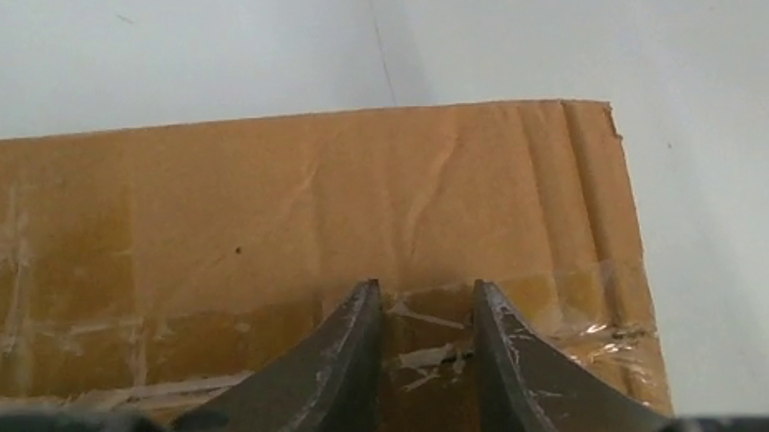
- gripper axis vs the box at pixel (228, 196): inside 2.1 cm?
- No.
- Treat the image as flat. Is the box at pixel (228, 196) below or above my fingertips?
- Above.
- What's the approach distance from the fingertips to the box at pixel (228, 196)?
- About 2.7 cm.
